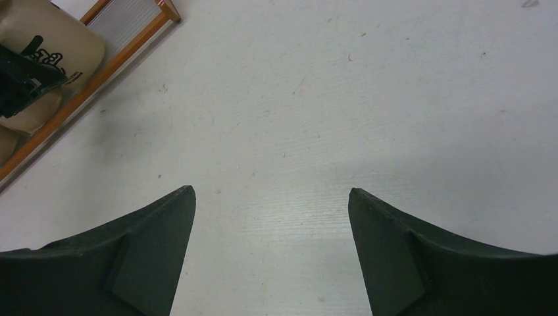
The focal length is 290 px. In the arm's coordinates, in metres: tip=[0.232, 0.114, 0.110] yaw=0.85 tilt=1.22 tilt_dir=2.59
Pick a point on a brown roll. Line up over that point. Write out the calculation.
Brown roll: pixel (60, 39)
Where the gripper would land: (328, 215)
Gap right in the image: about -0.347 m
Gap up in the image: about 0.248 m
Image right, in the arm's axes = (cos(yaw), sin(yaw)) = (cos(0.85), sin(0.85)) = (0.660, 0.751)
Image up, in the arm's axes = (-sin(yaw), cos(yaw)) = (-0.751, 0.660)
Move = gap right * image right + gap up * image up = -0.347 * (0.660, 0.751) + 0.248 * (-0.751, 0.660) = (-0.415, -0.097) m
Target = tip + move = (0.232, 0.114) + (-0.415, -0.097) = (-0.183, 0.017) m
Length of the move = sqrt((-0.415)^2 + (-0.097)^2) = 0.426 m
Lined up already (within 0.02 m)? 0.426 >= 0.02, so no
